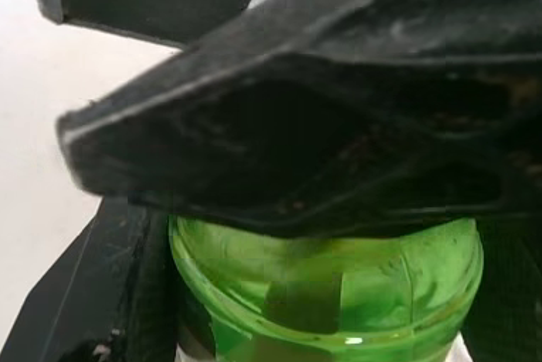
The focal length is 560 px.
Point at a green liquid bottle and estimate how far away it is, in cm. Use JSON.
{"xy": [322, 308], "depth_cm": 6.3}
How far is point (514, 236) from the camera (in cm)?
6.7
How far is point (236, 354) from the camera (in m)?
0.067
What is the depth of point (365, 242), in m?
0.064
